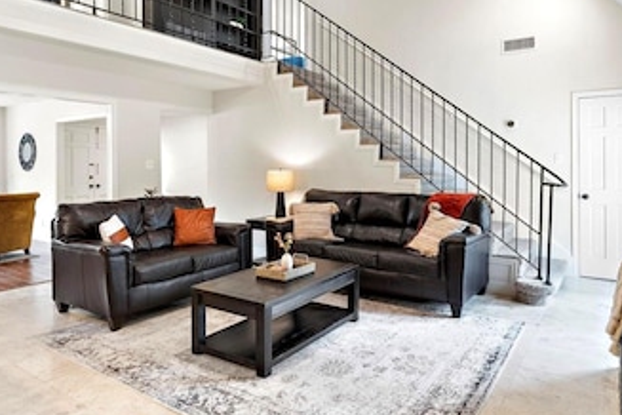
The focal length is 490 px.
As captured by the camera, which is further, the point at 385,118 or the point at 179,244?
the point at 385,118

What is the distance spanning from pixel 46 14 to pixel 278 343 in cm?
348

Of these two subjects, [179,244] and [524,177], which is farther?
[524,177]

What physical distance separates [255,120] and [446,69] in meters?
2.69

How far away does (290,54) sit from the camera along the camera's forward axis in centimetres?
783

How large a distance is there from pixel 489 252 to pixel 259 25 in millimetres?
4851

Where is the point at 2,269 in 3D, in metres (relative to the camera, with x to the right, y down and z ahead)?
(-3.65, 0.70, 5.92)

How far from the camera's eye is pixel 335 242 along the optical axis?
16.3ft

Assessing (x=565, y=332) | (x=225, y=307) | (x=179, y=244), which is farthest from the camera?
(x=179, y=244)

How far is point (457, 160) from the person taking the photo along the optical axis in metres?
6.27

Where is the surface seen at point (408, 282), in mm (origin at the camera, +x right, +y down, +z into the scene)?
(838, 626, 4324)

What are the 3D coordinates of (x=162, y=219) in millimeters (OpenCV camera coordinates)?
(-1472, 98, 4906)

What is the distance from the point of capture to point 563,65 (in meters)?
5.50

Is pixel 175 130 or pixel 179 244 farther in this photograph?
pixel 175 130

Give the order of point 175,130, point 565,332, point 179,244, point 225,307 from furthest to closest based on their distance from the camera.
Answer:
point 175,130 → point 179,244 → point 565,332 → point 225,307

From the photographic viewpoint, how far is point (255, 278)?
350 centimetres

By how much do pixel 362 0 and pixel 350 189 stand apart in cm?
288

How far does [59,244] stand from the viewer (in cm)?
412

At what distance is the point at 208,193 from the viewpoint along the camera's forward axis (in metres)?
7.56

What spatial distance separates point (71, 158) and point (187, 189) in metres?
2.23

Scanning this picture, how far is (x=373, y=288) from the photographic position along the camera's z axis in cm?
454

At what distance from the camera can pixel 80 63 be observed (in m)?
5.46

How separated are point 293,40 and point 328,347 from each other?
18.4ft
